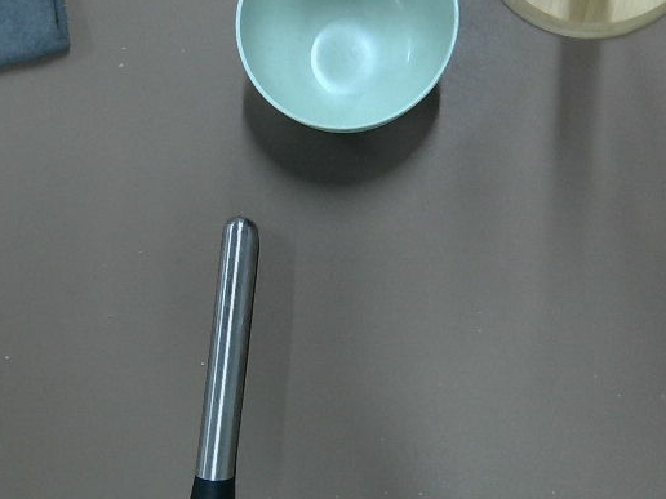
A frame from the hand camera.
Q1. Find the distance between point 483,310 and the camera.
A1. 39.7 centimeters

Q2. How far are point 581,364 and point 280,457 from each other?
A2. 20.7 centimeters

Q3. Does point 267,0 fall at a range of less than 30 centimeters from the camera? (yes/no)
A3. no

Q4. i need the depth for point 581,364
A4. 38.9 centimeters

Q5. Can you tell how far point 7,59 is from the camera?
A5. 43.1 centimeters

